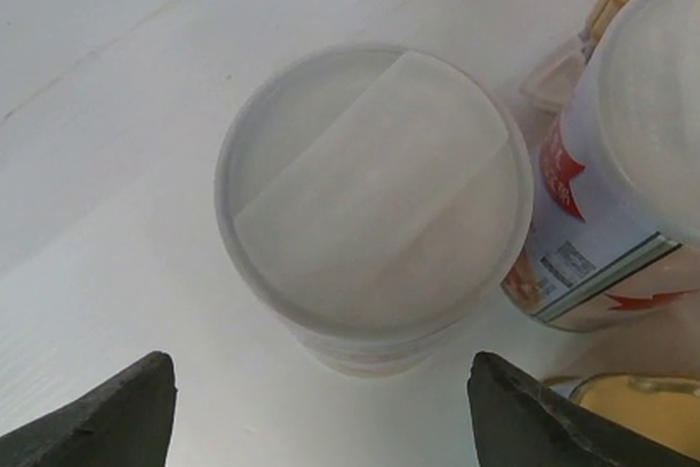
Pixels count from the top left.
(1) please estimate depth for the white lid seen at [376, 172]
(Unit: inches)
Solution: 5.2 inches
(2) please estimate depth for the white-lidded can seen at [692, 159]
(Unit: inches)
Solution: 5.1 inches
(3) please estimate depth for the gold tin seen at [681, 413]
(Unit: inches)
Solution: 7.4 inches
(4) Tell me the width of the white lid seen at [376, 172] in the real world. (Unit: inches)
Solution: 2.5 inches
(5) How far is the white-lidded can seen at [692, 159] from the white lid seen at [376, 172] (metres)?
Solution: 0.064 metres
